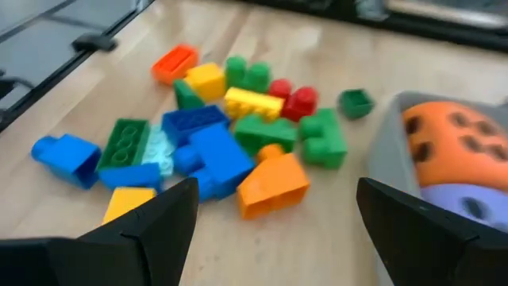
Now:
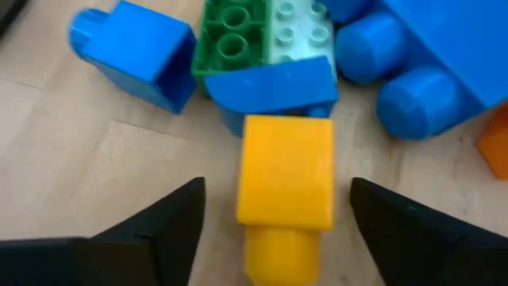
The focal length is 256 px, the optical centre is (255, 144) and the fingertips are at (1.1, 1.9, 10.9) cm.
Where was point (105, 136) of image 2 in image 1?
[42, 201]
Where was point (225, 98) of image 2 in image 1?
[108, 180]
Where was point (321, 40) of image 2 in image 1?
[167, 154]
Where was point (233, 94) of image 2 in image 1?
[113, 178]
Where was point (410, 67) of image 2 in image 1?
[201, 167]
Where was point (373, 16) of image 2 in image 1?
[186, 145]
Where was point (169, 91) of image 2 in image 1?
[82, 178]
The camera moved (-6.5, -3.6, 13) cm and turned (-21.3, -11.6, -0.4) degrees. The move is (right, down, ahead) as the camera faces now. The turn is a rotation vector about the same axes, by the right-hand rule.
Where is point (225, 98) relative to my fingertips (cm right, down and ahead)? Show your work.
Match in image 1: (108, 180)
Lens distortion: small
Corrected for the turn = (108, 180) rotated by (21.3, 11.6, 0.4) degrees = (169, 83)
Disparity in x = 169 − 225 = -56 px
Pixels from centre = 169 − 255 = -86 px
Depth = (focal length × move right − pixels from centre × move ahead) ÷ disparity = (256 × (-6.5) − (-86) × 13) ÷ (-56) = (-1664 − (-1118)) ÷ (-56) = -546 ÷ (-56) = 9.8 cm
Right of the camera = (x − centre x) × depth ÷ focal length = (225 − 255) × 9.8 ÷ 256 = -1.1 cm
Down from the camera = (y − centre y) × depth ÷ focal length = (98 − 144) × 9.8 ÷ 256 = -1.8 cm
From the fingertips = (right, down, depth) − fingertips = (-1.1, -1.8, 9.8) − (1.1, 1.9, 10.9) = (-2.2, -3.7, -1.1) cm
Would the fingertips close on that exact spot? no
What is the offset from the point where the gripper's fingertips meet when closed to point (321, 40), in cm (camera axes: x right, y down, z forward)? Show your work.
Match in image 1: (167, 154)
Lens distortion: small
Corrected for the turn = (167, 154) rotated by (21.3, 11.6, 0.4) degrees = (219, 57)
Disparity in x = 219 − 321 = -102 px
Pixels from centre = 219 − 255 = -36 px
Depth = (focal length × move right − pixels from centre × move ahead) ÷ disparity = (256 × (-6.5) − (-36) × 13) ÷ (-102) = (-1664 − (-468)) ÷ (-102) = -1196 ÷ (-102) = 11.7 cm
Right of the camera = (x − centre x) × depth ÷ focal length = (321 − 255) × 11.7 ÷ 256 = 3.0 cm
Down from the camera = (y − centre y) × depth ÷ focal length = (40 − 144) × 11.7 ÷ 256 = -4.8 cm
From the fingertips = (right, down, depth) − fingertips = (3.0, -4.8, 11.7) − (1.1, 1.9, 10.9) = (1.9, -6.7, 0.8) cm
Would the fingertips close on that exact spot? no
